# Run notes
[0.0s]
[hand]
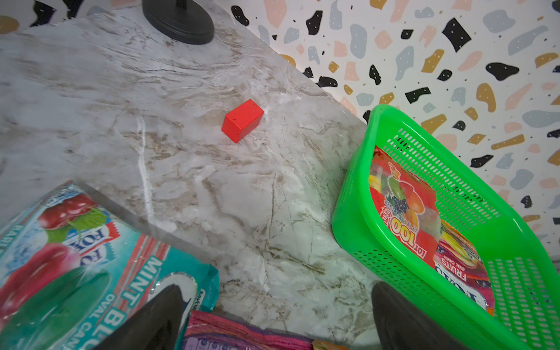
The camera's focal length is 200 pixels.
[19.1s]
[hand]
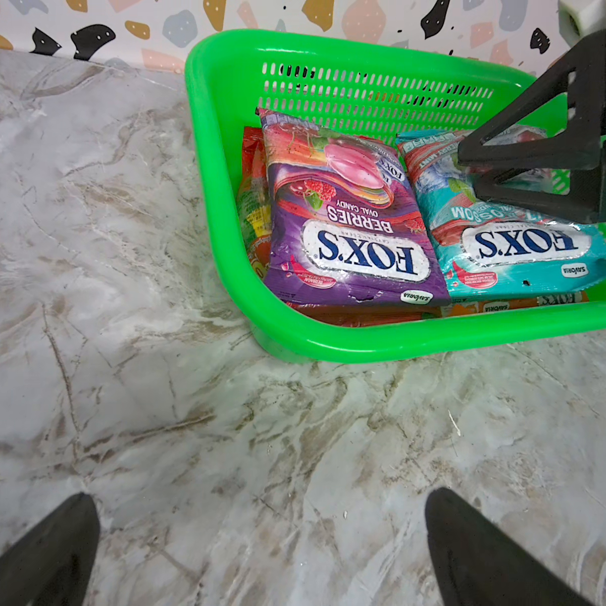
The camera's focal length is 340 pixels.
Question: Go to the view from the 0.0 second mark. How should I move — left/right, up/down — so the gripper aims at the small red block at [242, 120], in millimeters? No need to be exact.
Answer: Left 45mm, up 39mm.

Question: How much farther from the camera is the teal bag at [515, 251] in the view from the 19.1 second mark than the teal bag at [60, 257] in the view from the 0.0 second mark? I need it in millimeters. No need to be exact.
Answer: 104mm.

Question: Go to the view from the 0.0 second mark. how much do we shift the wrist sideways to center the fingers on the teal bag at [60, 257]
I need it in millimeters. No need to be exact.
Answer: Left 144mm.

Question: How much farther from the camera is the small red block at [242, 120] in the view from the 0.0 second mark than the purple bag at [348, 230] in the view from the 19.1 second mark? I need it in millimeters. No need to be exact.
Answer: 44mm.

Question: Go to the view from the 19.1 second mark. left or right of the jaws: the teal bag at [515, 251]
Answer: Right.

